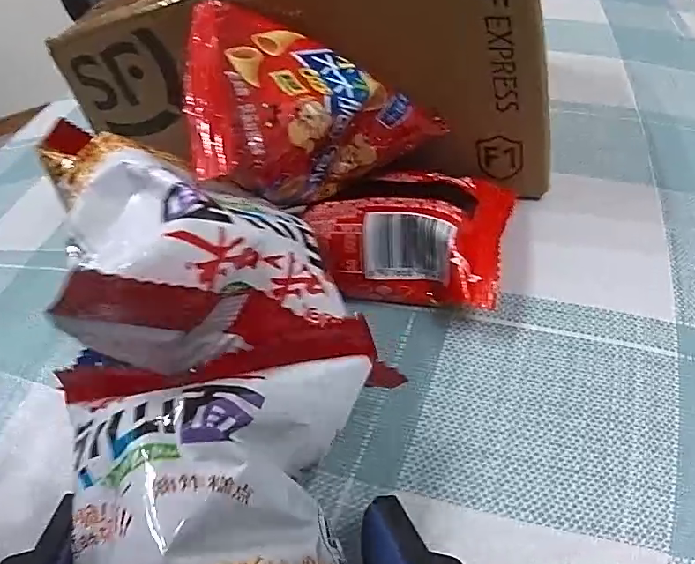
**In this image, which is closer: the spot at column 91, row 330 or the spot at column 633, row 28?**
The spot at column 91, row 330

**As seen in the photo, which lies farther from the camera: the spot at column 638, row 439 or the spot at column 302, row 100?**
The spot at column 302, row 100

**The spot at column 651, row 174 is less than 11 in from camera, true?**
Yep

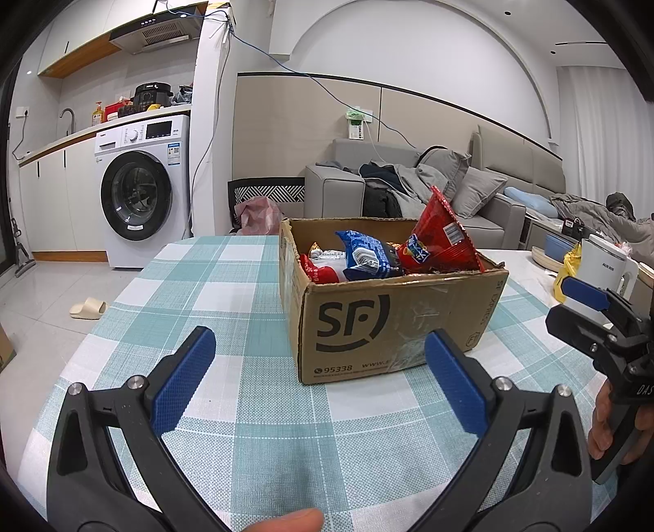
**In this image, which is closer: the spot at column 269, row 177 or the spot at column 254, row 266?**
The spot at column 254, row 266

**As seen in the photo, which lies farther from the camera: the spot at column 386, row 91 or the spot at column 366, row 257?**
The spot at column 386, row 91

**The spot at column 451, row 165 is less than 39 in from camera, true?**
Nope

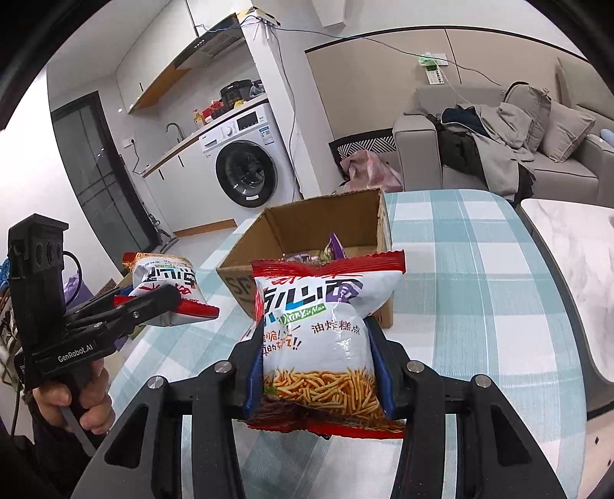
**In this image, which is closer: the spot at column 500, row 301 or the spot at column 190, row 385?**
The spot at column 190, row 385

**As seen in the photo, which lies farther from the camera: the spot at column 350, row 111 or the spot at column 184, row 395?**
The spot at column 350, row 111

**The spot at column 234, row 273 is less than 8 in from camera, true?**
Nope

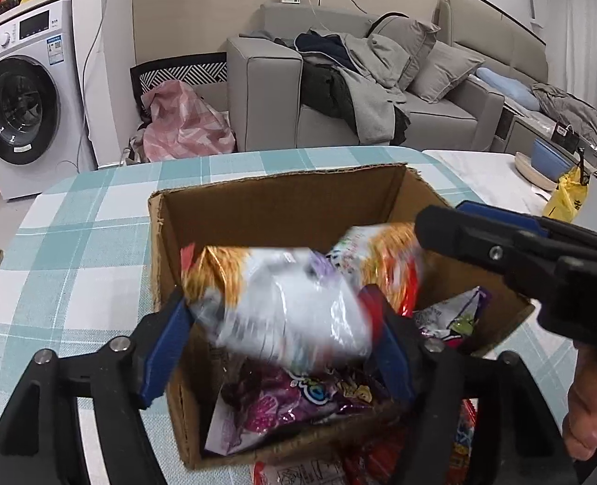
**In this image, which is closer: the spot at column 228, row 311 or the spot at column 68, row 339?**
The spot at column 228, row 311

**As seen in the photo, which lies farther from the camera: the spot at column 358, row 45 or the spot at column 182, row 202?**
The spot at column 358, row 45

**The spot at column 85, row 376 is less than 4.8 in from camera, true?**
Yep

